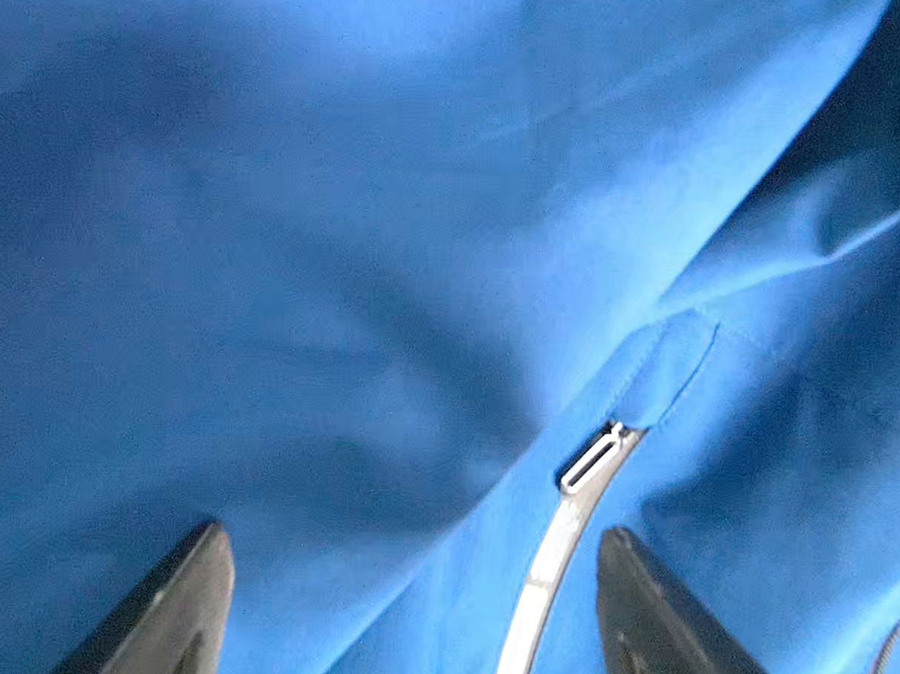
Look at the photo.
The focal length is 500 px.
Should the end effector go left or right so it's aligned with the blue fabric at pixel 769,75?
Right
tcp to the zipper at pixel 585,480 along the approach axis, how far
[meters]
0.049 m
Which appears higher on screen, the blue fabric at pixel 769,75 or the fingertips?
The blue fabric at pixel 769,75
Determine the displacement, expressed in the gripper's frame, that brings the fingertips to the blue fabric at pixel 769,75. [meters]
Right by 0.061 m, up by 0.078 m and forward by 0.028 m
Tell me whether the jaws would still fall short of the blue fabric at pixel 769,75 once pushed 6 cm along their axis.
No
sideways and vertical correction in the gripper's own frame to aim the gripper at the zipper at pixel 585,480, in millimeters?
Right by 54 mm and down by 36 mm
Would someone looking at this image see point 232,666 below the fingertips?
Yes
